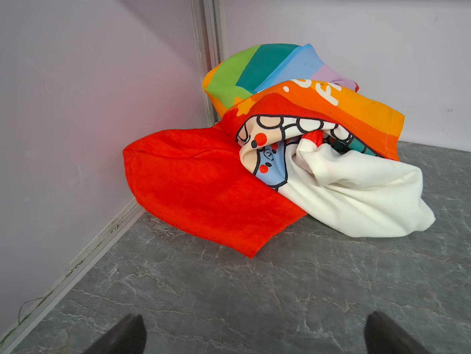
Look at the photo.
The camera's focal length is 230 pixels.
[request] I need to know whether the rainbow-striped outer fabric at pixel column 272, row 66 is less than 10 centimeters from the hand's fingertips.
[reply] no
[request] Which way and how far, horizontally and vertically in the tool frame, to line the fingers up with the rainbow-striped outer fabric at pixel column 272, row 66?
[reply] 3.3 centimeters to the right, then 9.9 centimeters up
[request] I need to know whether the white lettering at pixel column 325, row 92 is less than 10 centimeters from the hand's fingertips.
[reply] no
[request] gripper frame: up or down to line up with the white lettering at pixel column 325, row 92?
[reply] up
